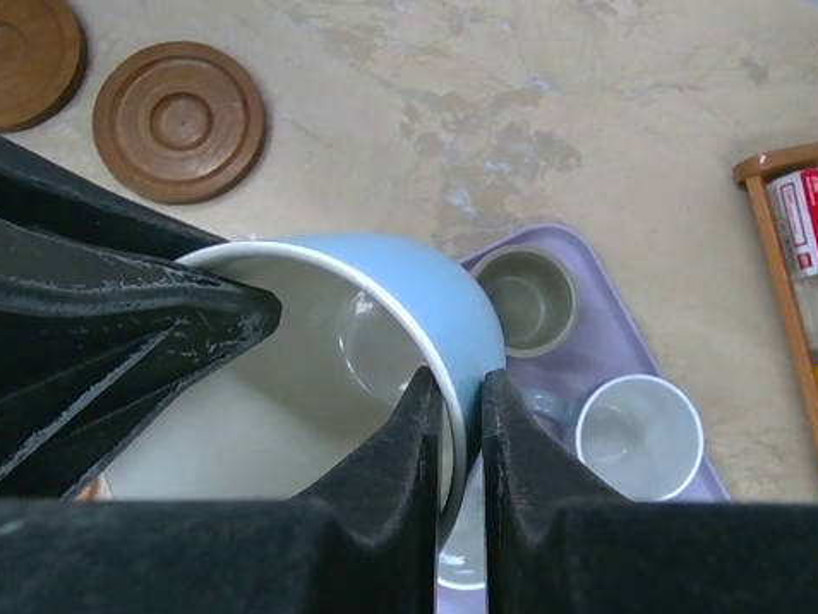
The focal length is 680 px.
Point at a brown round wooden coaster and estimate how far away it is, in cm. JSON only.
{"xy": [179, 114], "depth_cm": 44.3}
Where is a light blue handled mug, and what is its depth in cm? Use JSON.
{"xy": [259, 422], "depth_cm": 18.1}
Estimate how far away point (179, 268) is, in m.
0.13
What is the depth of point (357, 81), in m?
0.46
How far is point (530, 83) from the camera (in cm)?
47.3
